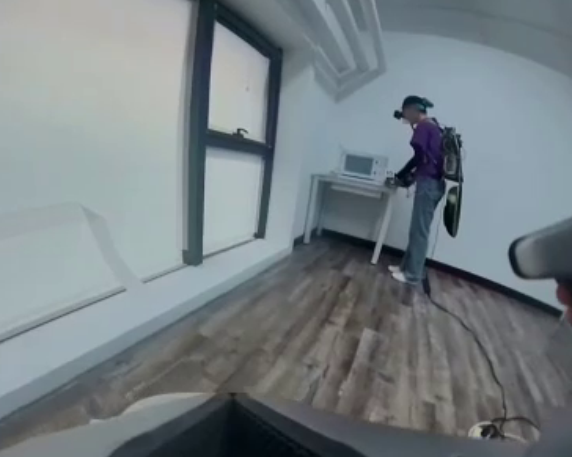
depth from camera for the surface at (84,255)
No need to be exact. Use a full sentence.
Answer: In camera coordinates, the surface at (84,255) has a depth of 0.84 meters.
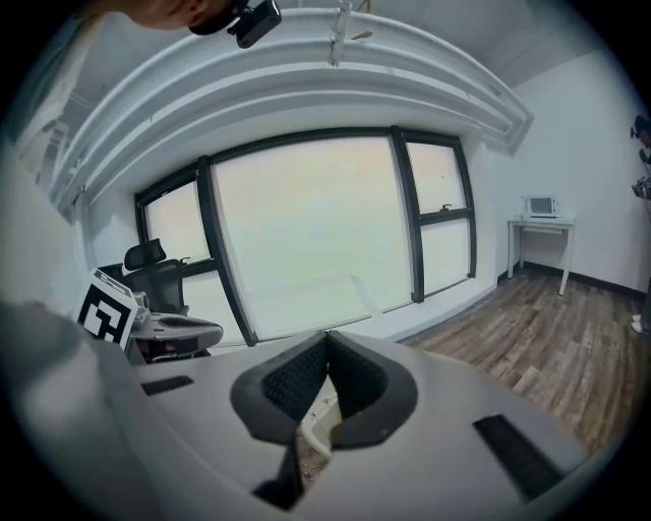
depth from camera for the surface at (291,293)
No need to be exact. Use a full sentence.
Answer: In camera coordinates, the surface at (291,293) has a depth of 1.32 meters.
